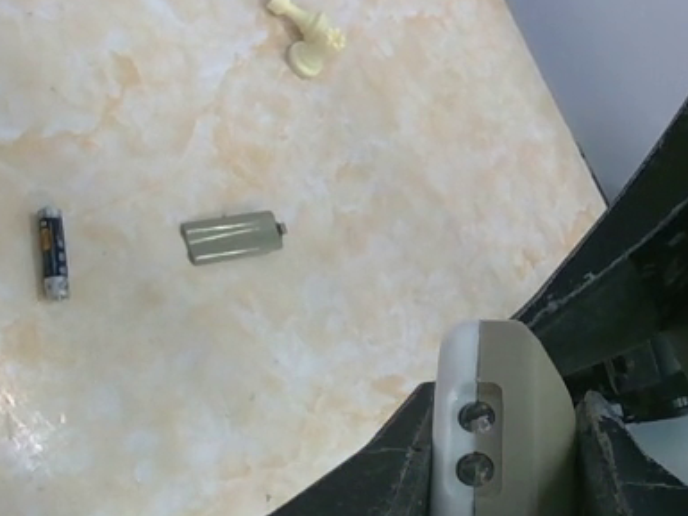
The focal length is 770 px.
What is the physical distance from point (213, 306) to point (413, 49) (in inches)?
11.81

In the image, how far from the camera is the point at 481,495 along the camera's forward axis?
3.89 inches

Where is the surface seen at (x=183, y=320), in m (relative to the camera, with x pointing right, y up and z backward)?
(-0.081, -0.033, -0.429)

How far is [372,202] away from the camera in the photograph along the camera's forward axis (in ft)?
1.801

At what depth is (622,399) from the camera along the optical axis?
50.9 cm

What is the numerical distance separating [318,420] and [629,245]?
31.6 centimetres

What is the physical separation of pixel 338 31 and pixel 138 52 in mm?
129

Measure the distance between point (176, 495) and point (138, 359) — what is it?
6.9 centimetres

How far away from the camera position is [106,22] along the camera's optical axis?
1.503 ft

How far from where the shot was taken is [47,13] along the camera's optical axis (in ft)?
1.434

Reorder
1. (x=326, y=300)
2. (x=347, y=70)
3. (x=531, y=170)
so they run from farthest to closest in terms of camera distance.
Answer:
(x=531, y=170) > (x=347, y=70) > (x=326, y=300)

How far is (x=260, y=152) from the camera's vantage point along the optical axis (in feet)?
1.633

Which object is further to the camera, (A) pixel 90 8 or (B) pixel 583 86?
(B) pixel 583 86

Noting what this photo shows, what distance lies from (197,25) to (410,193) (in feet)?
0.590

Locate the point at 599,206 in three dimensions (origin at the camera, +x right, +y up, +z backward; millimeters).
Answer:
(260, 54, -760)

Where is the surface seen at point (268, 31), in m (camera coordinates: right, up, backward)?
(-0.045, 0.147, -0.534)

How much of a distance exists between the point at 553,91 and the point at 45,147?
22.29 inches

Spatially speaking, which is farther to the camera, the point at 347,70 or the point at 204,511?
the point at 347,70

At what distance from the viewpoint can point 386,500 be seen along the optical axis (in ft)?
0.295

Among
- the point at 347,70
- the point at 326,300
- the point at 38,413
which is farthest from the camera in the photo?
the point at 347,70

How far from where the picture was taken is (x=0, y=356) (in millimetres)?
369

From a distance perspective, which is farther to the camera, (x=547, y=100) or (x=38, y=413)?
(x=547, y=100)

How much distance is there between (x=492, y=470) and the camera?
0.333 feet
